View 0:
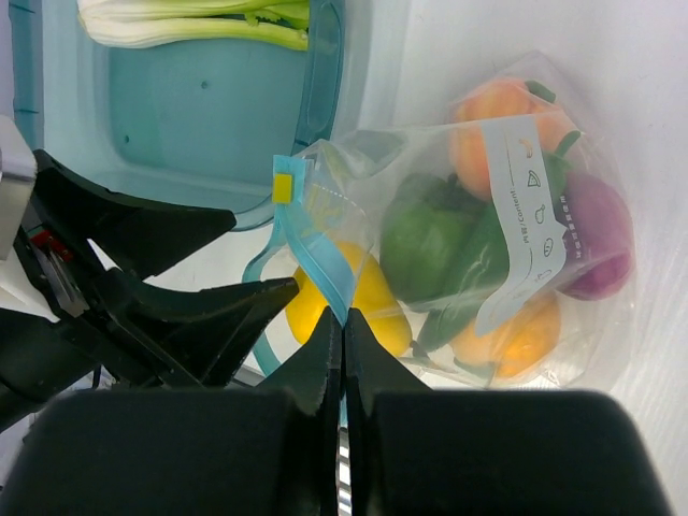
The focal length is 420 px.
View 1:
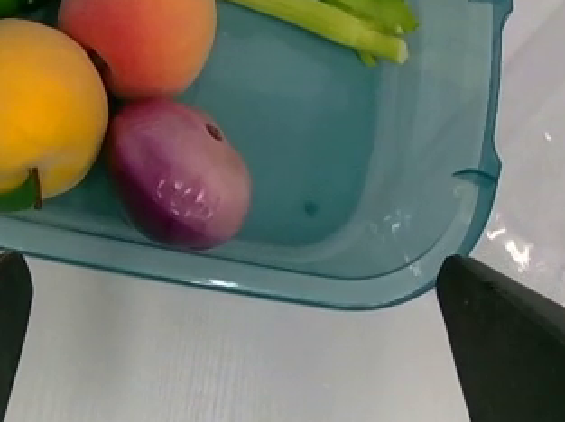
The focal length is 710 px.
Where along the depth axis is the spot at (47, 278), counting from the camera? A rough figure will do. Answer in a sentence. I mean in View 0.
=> Seen from the camera, the spot at (47, 278) lies at a depth of 168mm.
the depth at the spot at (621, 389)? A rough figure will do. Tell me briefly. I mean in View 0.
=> The spot at (621, 389) sits 304mm from the camera.
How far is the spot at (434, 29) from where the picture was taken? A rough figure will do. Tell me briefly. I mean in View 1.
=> The camera is separated from the spot at (434, 29) by 398mm.
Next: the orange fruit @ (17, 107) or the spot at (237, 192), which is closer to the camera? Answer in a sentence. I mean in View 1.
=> Comparing how far the orange fruit @ (17, 107) and the spot at (237, 192) are from the camera, the nearer is the orange fruit @ (17, 107).
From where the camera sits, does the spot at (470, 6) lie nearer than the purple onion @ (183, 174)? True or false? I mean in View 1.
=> False.
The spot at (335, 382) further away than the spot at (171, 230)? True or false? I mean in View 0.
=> False.
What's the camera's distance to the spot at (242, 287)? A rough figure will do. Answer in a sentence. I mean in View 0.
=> The spot at (242, 287) has a depth from the camera of 216mm.
